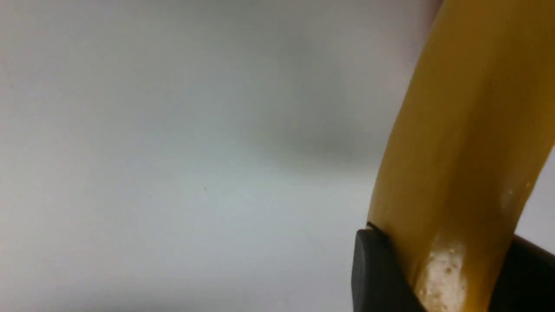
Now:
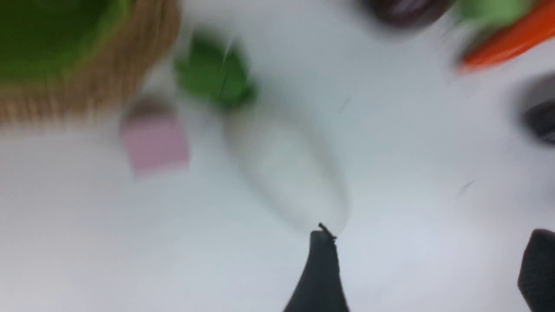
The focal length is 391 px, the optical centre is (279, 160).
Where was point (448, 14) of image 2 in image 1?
out of view
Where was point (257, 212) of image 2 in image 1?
out of view
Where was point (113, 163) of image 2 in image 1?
out of view
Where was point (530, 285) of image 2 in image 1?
on the gripper
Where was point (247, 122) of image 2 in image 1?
out of view
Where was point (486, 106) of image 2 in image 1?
out of view
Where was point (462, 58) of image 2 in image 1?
out of view
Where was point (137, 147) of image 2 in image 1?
out of view
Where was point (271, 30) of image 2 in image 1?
out of view
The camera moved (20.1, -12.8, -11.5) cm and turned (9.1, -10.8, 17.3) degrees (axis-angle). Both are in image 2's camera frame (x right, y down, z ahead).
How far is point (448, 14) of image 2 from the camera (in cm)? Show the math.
In image 1: out of view, so can't triangulate
Depth by eye ≈ 32.4 cm
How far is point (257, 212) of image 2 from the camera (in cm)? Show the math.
In image 1: out of view, so can't triangulate
Depth by eye ≈ 31.5 cm
